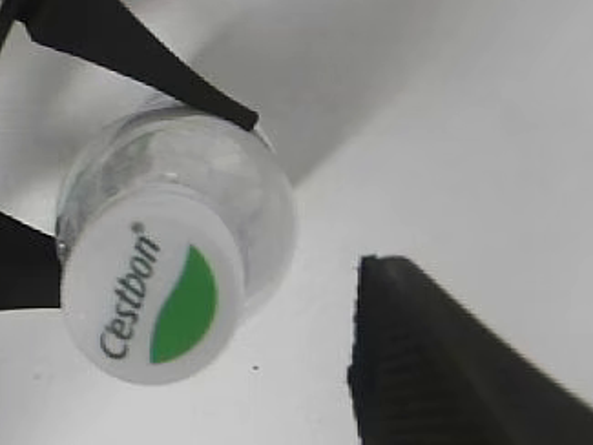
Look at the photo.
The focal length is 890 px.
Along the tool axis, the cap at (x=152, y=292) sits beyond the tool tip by 1.0in.
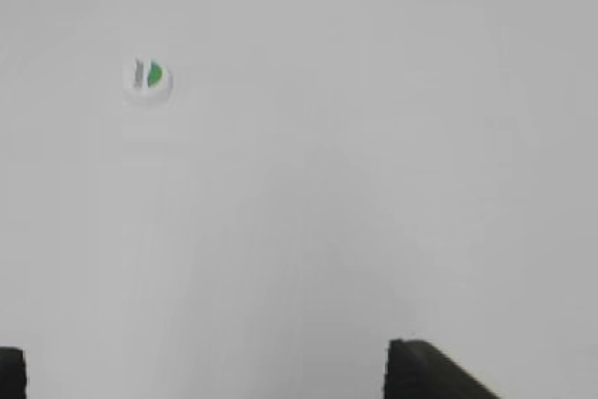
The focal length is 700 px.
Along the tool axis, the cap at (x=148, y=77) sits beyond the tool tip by 13.1in.
